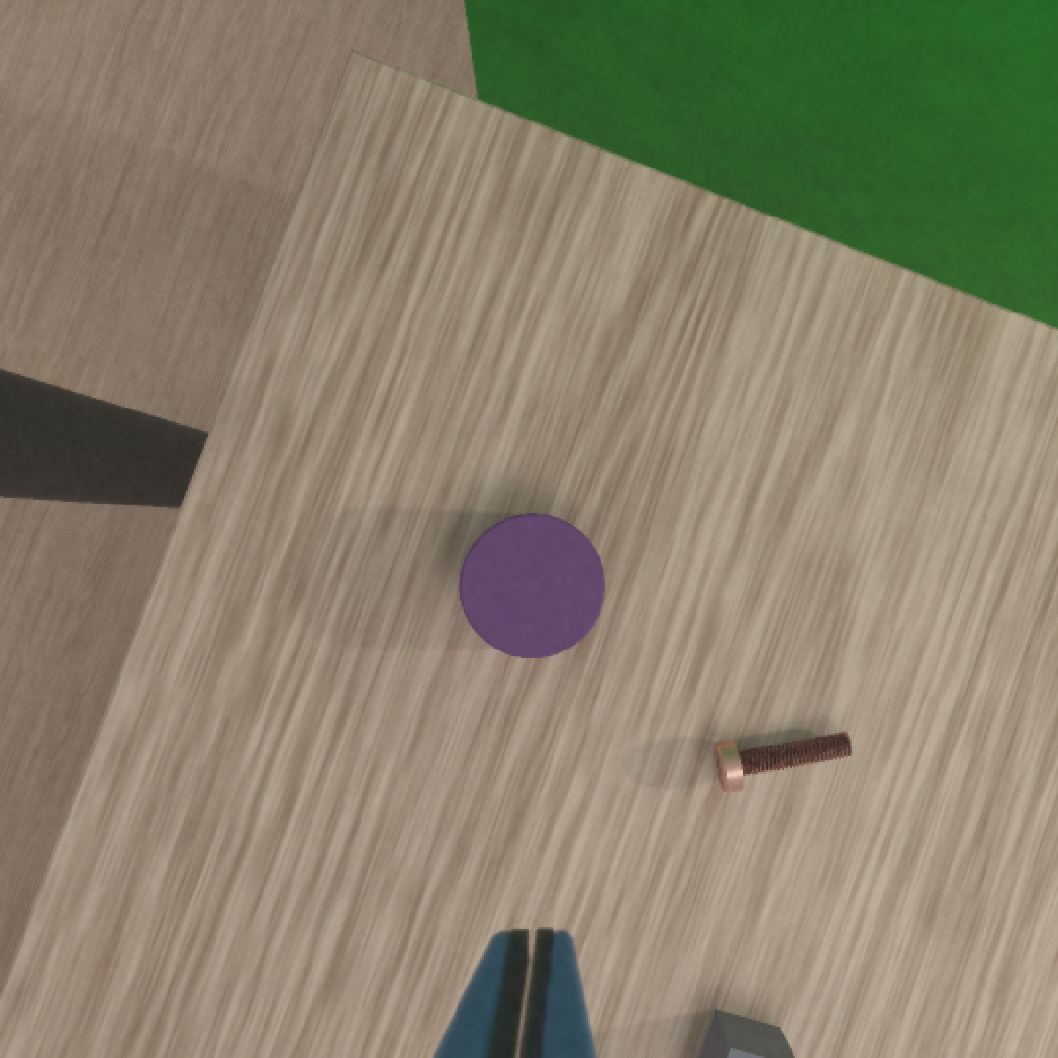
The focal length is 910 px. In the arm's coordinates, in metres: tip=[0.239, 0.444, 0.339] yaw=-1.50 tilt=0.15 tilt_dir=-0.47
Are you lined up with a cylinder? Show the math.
Cylinder: at (531, 586)
Where the gripper would land: (534, 655)
Error right in the image ≈ -0.002 m
Error up in the image ≈ 0.033 m
Image right, in the arm's axes = (cos(yaw), sin(yaw)) = (cos(-1.50), sin(-1.50)) = (0.071, -0.997)
Image up, in the arm's axes = (-sin(yaw), cos(yaw)) = (0.997, 0.071)
Move = error right · image right + error up · image up = -0.002 · (0.071, -0.997) + 0.033 · (0.997, 0.071) = (0.033, 0.004) m
Goal = tip + move = (0.239, 0.444) + (0.033, 0.004) = (0.272, 0.448) m
Distance to move = √(0.033² + 0.004²) = 0.033 m
Lined up (within 0.02 m)? 0.033 ≥ 0.02, so no
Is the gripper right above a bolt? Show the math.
Bolt: at (774, 757)
Where the gripper would land: (534, 655)
Error right in the image ≈ 0.107 m
Error up in the image ≈ -0.045 m
Image right, in the arm's axes = (cos(yaw), sin(yaw)) = (cos(-1.50), sin(-1.50)) = (0.071, -0.997)
Image up, in the arm's axes = (-sin(yaw), cos(yaw)) = (0.997, 0.071)
Move = error right · image right + error up · image up = 0.107 · (0.071, -0.997) + (-0.045) · (0.997, 0.071) = (-0.037, -0.110) m
Goal = tip + move = (0.239, 0.444) + (-0.037, -0.110) = (0.202, 0.334) m
Distance to move = √((-0.037)² + (-0.110)²) = 0.116 m
Lined up (within 0.02 m)? 0.116 ≥ 0.02, so no
